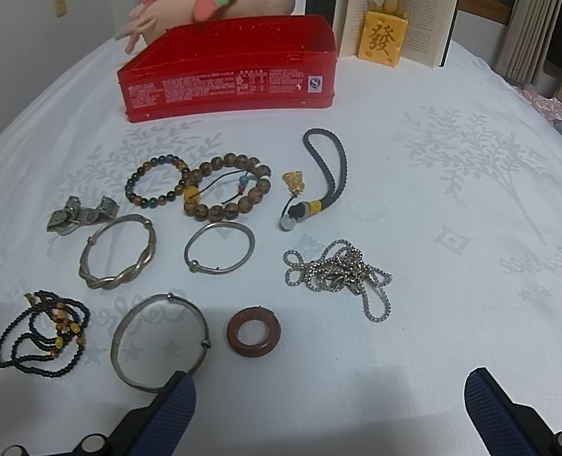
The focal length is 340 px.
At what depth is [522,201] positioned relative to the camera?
0.25m

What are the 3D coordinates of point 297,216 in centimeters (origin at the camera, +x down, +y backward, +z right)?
(-0.8, -22.3, 1.1)

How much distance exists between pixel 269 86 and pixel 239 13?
0.28 metres

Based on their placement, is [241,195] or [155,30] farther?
[155,30]

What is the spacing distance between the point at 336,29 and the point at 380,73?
0.330 ft

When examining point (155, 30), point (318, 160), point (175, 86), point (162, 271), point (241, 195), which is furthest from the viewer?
point (155, 30)

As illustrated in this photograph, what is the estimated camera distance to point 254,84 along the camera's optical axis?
338 millimetres

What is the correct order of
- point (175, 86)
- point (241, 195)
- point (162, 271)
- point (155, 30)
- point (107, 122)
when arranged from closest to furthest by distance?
point (162, 271)
point (241, 195)
point (175, 86)
point (107, 122)
point (155, 30)

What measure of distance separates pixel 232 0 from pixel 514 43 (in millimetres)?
1985

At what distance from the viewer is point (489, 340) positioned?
0.532ft

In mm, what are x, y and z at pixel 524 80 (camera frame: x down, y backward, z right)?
(-1081, -1642, 1550)

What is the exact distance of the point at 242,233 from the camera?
231 millimetres

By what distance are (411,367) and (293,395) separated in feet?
0.21

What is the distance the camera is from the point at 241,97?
0.35 m

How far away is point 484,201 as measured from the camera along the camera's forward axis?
24.7 cm

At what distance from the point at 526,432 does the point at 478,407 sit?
1.18 inches

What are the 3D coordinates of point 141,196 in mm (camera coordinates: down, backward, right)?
(-30, -267, -119)

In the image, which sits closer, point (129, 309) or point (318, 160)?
point (129, 309)

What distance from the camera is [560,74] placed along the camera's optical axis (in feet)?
5.13

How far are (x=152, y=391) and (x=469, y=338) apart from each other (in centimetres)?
18.4

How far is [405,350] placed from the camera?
164 mm

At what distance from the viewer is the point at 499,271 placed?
0.20 m

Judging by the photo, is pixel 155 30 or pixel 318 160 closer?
pixel 318 160
